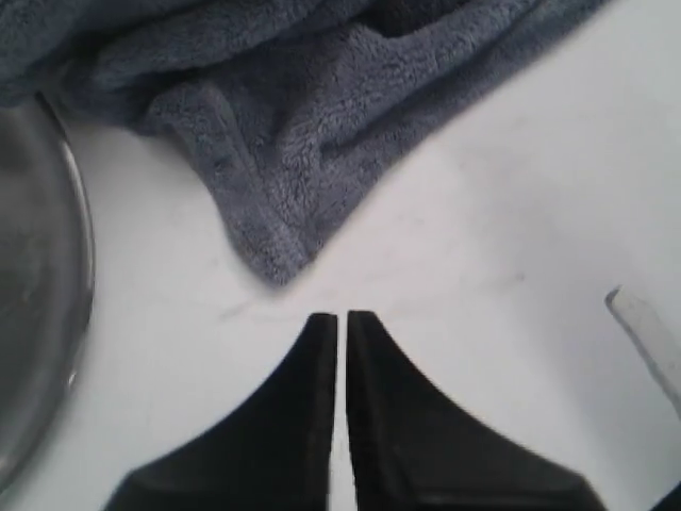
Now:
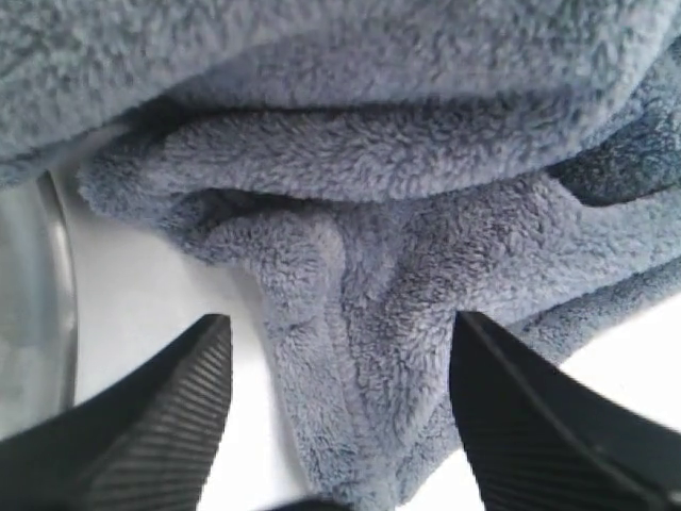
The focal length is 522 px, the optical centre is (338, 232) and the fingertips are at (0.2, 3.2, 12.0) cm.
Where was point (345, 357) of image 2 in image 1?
[256, 178]
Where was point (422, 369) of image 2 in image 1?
[296, 166]
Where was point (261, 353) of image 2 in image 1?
[205, 189]
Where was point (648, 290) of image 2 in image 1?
[460, 91]
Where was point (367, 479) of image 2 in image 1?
[280, 240]
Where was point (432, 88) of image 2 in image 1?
out of view
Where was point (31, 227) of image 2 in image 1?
[45, 145]
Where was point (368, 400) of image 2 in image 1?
[270, 195]
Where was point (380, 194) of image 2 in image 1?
[225, 51]
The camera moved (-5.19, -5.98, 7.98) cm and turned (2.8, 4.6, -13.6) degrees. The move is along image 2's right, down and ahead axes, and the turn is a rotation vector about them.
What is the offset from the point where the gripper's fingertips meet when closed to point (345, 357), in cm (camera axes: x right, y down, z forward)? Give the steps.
Match in image 1: (256, 178)
Lens distortion: small
With the camera's turn undone = (256, 178) rotated by (-2.8, -4.6, 13.6) degrees = (226, 180)
Parallax in y = 180 - 357 = -177 px
Pixels from centre = 180 - 232 = -52 px
Depth = (focal length * move down - pixels from centre * move ahead) / parallax = (522 * (-5.98) - (-52) * 7.98) / (-177) = (-3121.56 - (-414.96)) / (-177) = -2706.6 / (-177) = 15.3 cm
Right of the camera = (x - centre x) * depth / focal length = (345 - 338) * 15.3 / 522 = 0.2 cm
Down from the camera = (y - centre y) * depth / focal length = (357 - 232) * 15.3 / 522 = 3.7 cm
Offset = (right, down, depth) - fingertips = (0.2, 3.7, 15.3) - (0.2, 3.2, 12.0) = (0.0, 0.5, 3.3) cm
Would the fingertips close on that exact spot? no
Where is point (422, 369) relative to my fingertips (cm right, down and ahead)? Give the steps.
Match in image 1: (296, 166)
Lens distortion: small
With the camera's turn undone = (296, 166) rotated by (-2.8, -4.6, 13.6) degrees = (268, 178)
Parallax in y = 178 - 369 = -191 px
Pixels from centre = 178 - 232 = -54 px
Depth = (focal length * move down - pixels from centre * move ahead) / parallax = (522 * (-5.98) - (-54) * 7.98) / (-191) = (-3121.56 - (-430.92)) / (-191) = -2690.64 / (-191) = 14.1 cm
Right of the camera = (x - centre x) * depth / focal length = (422 - 338) * 14.1 / 522 = 2.3 cm
Down from the camera = (y - centre y) * depth / focal length = (369 - 232) * 14.1 / 522 = 3.7 cm
Offset = (right, down, depth) - fingertips = (2.3, 3.7, 14.1) - (0.2, 3.2, 12.0) = (2.1, 0.5, 2.1) cm
Would the fingertips close on that exact spot? no
